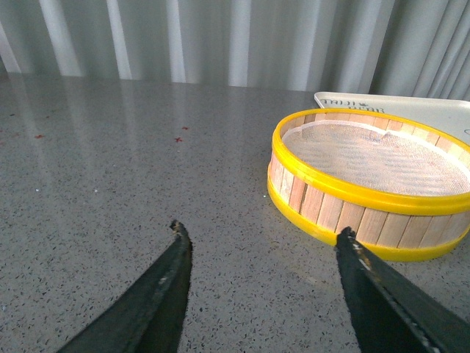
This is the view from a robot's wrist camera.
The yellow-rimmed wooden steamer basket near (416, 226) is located 0.205 metres from the end effector's fingertips.
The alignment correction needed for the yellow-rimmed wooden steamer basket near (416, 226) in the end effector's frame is 0.144 metres right and 0.089 metres down.
